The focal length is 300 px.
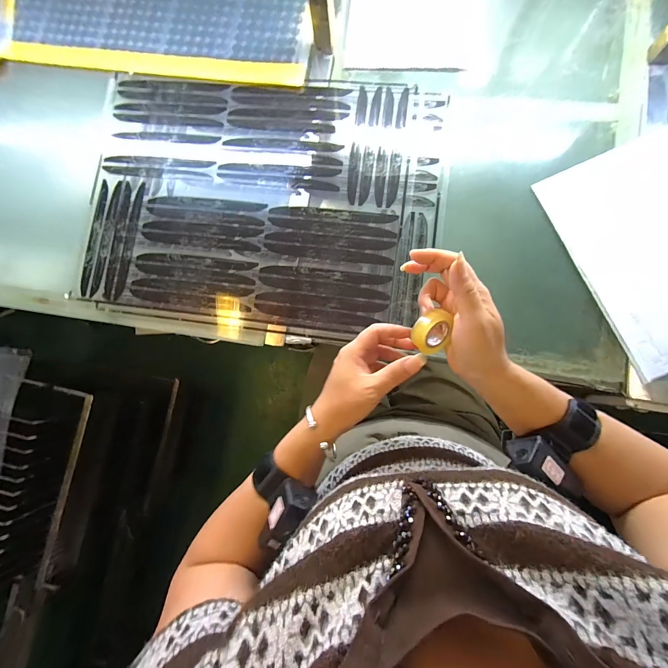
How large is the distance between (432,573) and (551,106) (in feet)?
2.028

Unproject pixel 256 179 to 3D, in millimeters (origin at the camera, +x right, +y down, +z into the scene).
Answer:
(-124, -249, 480)

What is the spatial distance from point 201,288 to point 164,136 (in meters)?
0.277

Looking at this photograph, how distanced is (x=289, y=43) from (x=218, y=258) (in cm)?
37.9

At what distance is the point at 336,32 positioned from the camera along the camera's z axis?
498 millimetres

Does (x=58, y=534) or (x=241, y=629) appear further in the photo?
(x=58, y=534)

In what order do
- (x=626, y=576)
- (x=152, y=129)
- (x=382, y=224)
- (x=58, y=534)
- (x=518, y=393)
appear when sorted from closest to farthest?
1. (x=626, y=576)
2. (x=518, y=393)
3. (x=382, y=224)
4. (x=152, y=129)
5. (x=58, y=534)

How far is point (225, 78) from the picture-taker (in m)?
0.500

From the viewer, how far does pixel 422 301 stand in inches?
12.76

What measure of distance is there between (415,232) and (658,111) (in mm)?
390

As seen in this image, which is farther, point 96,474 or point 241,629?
point 96,474

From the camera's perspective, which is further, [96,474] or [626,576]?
[96,474]

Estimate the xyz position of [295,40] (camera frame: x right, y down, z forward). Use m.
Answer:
(-0.063, -0.485, 0.495)

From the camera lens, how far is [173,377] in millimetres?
999

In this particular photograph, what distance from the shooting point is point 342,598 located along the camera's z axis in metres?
0.188

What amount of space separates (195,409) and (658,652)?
115.3cm

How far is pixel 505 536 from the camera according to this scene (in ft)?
0.636

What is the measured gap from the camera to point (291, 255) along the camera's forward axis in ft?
1.507

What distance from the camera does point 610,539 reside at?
7.94 inches

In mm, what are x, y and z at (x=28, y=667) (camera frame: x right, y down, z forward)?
(-709, 773, 693)

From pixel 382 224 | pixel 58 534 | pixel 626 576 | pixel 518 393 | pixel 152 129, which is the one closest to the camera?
pixel 626 576

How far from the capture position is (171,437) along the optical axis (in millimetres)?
1012

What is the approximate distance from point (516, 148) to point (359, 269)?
0.299m
